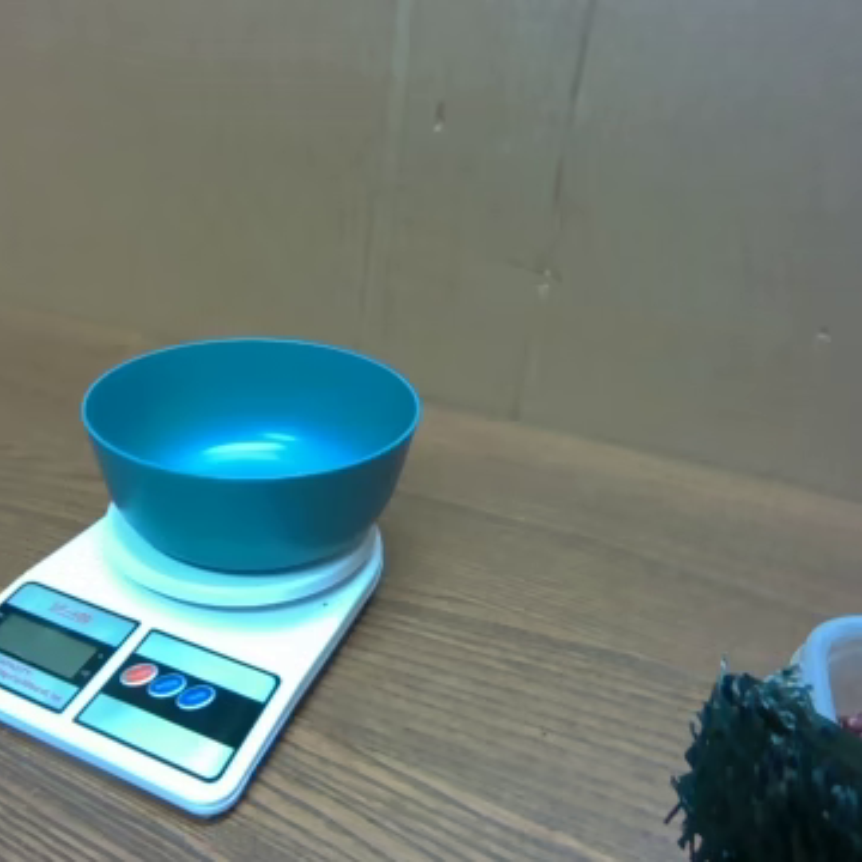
How far apart sideways are the gripper tips and the round blue bowl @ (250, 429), and in what direction (centimeters)? No need to be exact.
5 to the left
tool tip to the display @ (32, 642), distance please
Report lengths in centimeters. No need to be exact.
29
Approach-axis distance from fingertips to the round blue bowl, please. Report lengths in centimeters. No need to be exact.
35
how far from the scale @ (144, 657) are the gripper tips right now
Report lengths in centimeters. No need to be exact.
26
